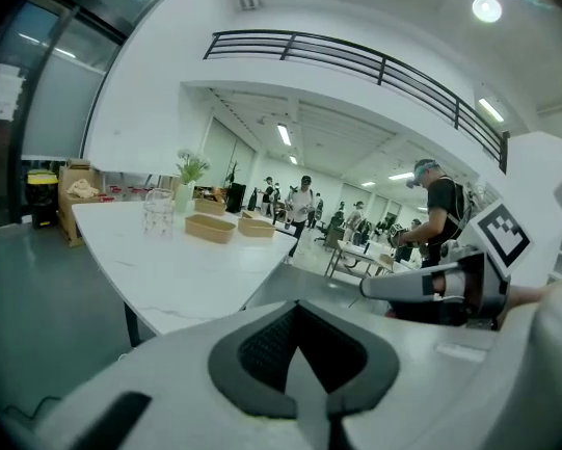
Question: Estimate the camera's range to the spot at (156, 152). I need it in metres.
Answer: about 2.210 metres

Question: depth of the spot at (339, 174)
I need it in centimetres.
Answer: about 457.4 centimetres

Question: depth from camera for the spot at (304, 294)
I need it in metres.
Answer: about 1.587 metres

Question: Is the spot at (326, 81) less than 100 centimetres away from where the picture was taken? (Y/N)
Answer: N

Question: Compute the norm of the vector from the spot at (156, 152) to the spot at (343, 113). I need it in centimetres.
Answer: about 332.2 centimetres

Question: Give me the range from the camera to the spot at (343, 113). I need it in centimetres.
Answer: about 230.7 centimetres

